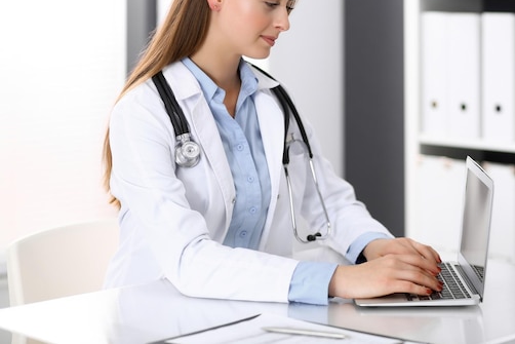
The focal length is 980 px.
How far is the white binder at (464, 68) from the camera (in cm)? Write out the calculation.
Endpoints: (462, 13), (462, 136)
Real size ≈ 37.1 cm
Size in the image = 136 - 13 = 123 px
Depth = focal length * real size / size in the image = 980 * 37.1 / 123 = 295.6 cm
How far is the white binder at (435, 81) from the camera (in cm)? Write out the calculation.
Endpoints: (433, 12), (434, 135)
Real size ≈ 37.6 cm
Size in the image = sqrt((434 - 433)^2 + (135 - 12)^2) = 123 px
Depth = focal length * real size / size in the image = 980 * 37.6 / 123 = 299.6 cm
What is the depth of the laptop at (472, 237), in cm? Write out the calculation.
Endpoints: (474, 160), (359, 306)
Real size ≈ 30.6 cm
Size in the image = sqrt((474 - 359)^2 + (306 - 160)^2) = 186 px
Depth = focal length * real size / size in the image = 980 * 30.6 / 186 = 161.2 cm
